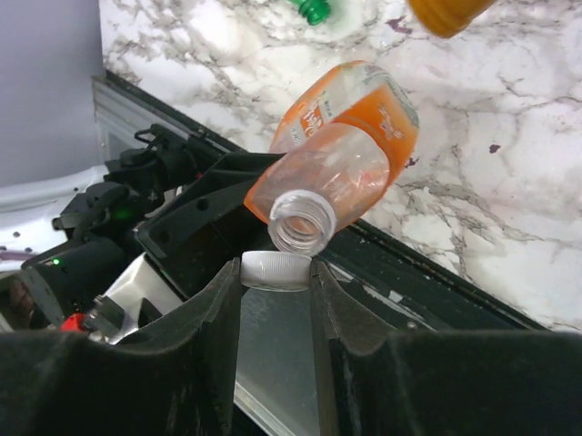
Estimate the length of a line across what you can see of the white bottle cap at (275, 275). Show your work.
Physical span ≈ 1.6 cm
Opposite edges: (274, 290), (277, 252)
Apparent span = √((277 - 274)² + (290 - 252)²) = 38 px
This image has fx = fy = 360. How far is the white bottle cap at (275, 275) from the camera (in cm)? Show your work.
Depth = focal length × physical span / apparent span = 360 × 1.6 / 38 = 15.2 cm
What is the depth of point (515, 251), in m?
0.35
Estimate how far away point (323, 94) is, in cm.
25.0
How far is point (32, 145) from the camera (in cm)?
66.6
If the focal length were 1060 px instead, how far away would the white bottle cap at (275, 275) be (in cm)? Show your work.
Depth = focal length × physical span / apparent span = 1060 × 1.6 / 38 = 44.6 cm
